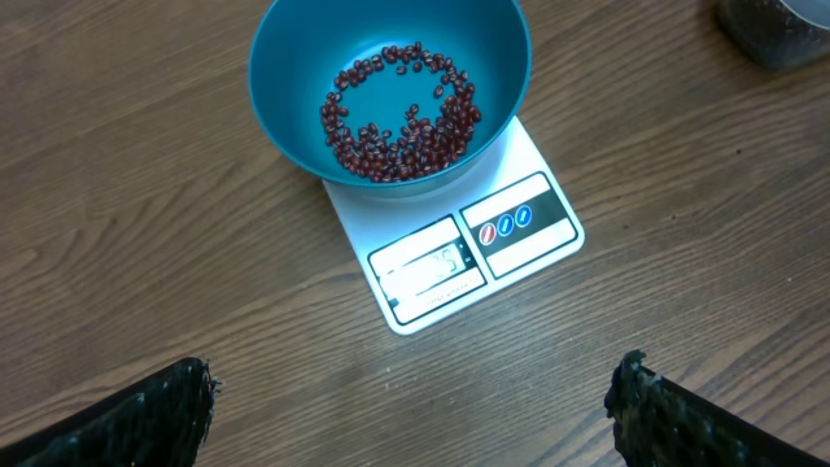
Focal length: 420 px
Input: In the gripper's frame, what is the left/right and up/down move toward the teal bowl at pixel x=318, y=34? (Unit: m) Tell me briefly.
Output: You'd move 0.067m left and 0.069m up.
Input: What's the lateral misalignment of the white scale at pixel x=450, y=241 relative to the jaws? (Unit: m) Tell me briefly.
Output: Something like 0.024m right.
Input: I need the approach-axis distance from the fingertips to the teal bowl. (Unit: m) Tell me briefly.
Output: 0.249m in the pointing direction.
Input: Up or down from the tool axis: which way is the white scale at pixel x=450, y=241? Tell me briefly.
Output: Move the gripper down.
